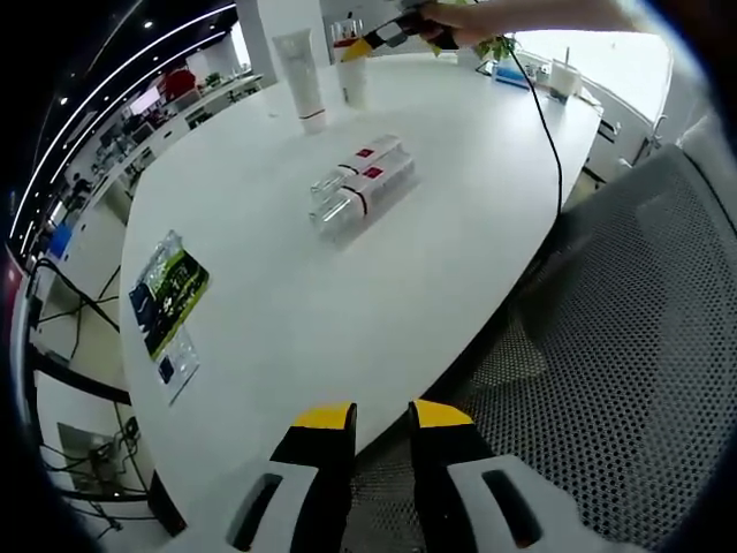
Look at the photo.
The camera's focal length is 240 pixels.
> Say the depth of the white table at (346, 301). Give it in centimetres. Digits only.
17.8
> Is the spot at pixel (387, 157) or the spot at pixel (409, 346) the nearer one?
spot at pixel (409, 346)
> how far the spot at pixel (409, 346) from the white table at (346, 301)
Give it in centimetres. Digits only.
5.7
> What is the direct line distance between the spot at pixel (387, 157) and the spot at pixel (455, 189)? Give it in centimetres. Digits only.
7.7
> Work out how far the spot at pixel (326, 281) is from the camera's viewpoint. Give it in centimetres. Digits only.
18.7
